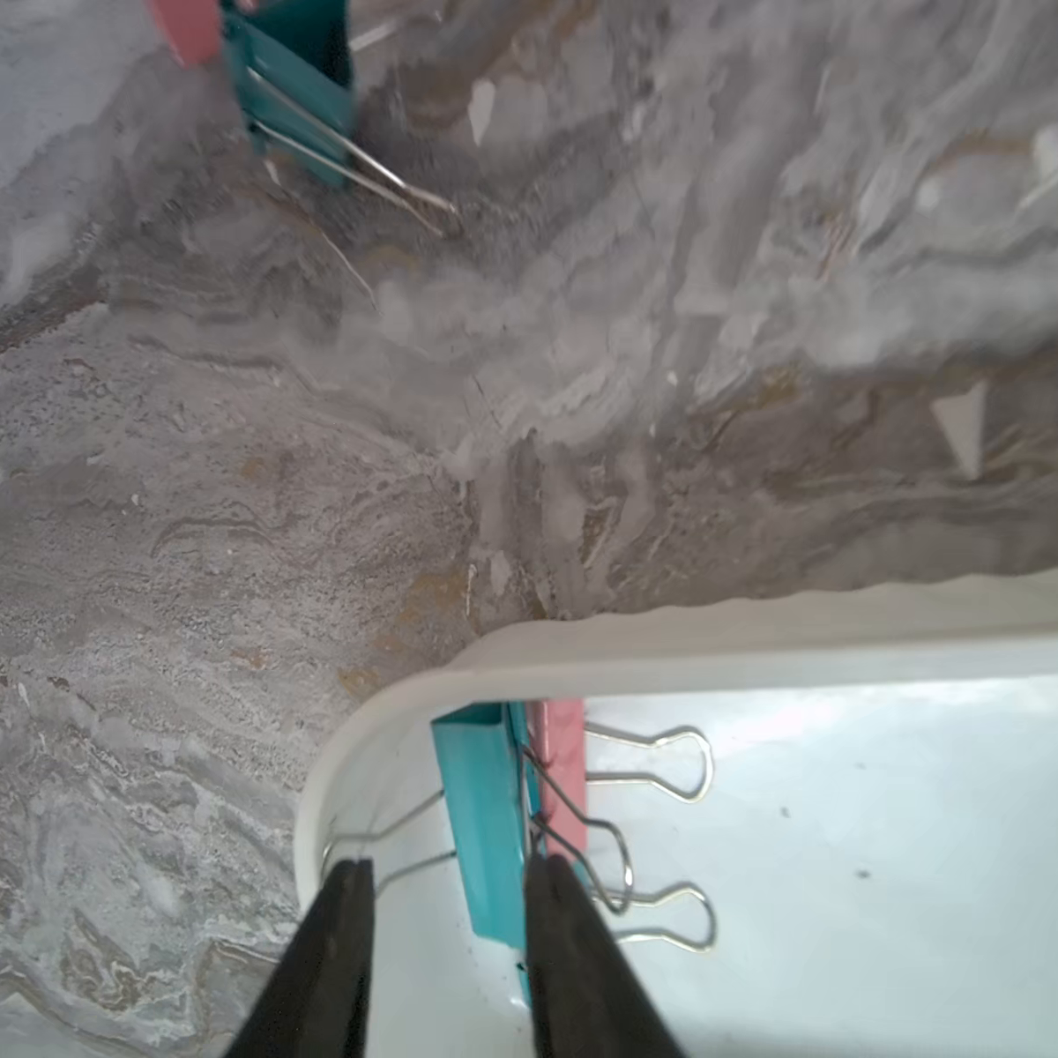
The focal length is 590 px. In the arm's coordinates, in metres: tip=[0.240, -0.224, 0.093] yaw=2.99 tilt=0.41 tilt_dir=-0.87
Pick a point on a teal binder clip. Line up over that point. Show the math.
Teal binder clip: at (284, 46)
Going straight down, the gripper lands at: (509, 732)
Gap right in the image ≈ -0.042 m
Gap up in the image ≈ 0.132 m
Image right, in the arm's axes = (cos(yaw), sin(yaw)) = (cos(2.99), sin(2.99)) = (-0.989, 0.151)
Image up, in the arm's axes = (-sin(yaw), cos(yaw)) = (-0.151, -0.989)
Move = gap right · image right + gap up · image up = -0.042 · (-0.989, 0.151) + 0.132 · (-0.151, -0.989) = (0.022, -0.137) m
Goal = tip + move = (0.240, -0.224) + (0.022, -0.137) = (0.262, -0.361) m
Distance to move = √(0.022² + (-0.137)²) = 0.139 m
Lined up to begin with (within 0.02 m)? 0.139 ≥ 0.02, so no
